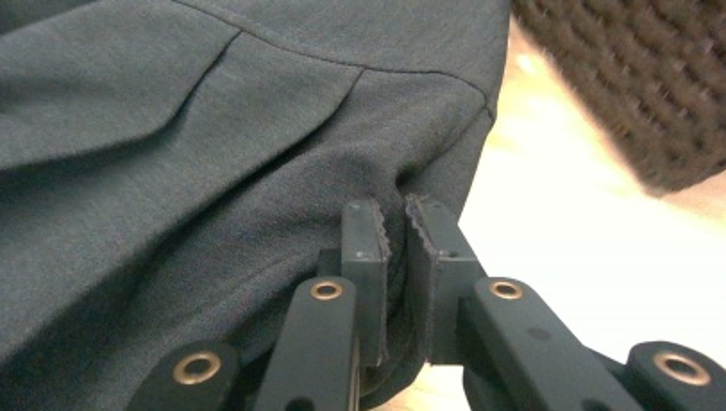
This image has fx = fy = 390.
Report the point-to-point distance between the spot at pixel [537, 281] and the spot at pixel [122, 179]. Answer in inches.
Around 6.6 inches, point to point.
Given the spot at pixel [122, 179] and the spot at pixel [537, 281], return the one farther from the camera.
The spot at pixel [537, 281] is the more distant one.
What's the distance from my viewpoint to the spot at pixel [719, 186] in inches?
That's 7.0 inches.
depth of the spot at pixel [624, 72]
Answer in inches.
Estimated at 6.6 inches.
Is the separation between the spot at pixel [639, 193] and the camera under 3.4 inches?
no
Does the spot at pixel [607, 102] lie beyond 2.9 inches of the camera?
yes
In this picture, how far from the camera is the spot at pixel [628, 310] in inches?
It's 6.3 inches away.
